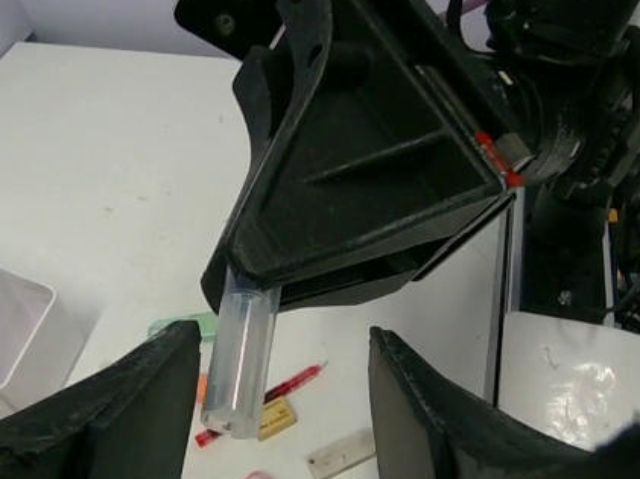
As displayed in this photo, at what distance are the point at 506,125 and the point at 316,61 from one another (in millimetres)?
61

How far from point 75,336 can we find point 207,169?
24.2 cm

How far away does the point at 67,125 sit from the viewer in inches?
28.72

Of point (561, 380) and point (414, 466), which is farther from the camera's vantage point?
point (561, 380)

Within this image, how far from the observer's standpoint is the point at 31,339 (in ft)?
1.451

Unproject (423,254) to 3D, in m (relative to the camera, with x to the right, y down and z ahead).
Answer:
(0.033, 0.005, 0.192)

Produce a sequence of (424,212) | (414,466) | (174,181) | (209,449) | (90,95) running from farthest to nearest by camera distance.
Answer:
(90,95), (174,181), (209,449), (424,212), (414,466)

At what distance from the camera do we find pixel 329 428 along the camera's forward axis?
0.458 meters

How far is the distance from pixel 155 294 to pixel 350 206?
1.418 ft

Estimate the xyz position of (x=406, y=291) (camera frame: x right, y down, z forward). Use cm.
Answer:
(7.8, 4.7, 54.4)

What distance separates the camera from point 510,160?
0.181m

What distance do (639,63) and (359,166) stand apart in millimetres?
194

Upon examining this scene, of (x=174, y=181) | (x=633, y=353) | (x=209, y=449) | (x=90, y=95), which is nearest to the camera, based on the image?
(x=209, y=449)

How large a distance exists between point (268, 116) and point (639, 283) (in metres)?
0.384

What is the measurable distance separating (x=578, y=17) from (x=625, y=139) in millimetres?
84

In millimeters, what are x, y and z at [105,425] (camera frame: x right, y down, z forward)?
(-31, 27, 85)

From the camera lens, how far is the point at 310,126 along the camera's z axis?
16.9 cm

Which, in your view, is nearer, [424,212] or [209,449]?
[424,212]

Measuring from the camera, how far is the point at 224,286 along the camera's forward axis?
140 millimetres

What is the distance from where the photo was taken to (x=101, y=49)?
0.842m

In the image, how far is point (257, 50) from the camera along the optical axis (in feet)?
0.734

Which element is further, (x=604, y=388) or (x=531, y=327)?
(x=531, y=327)

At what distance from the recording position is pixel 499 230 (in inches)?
23.17
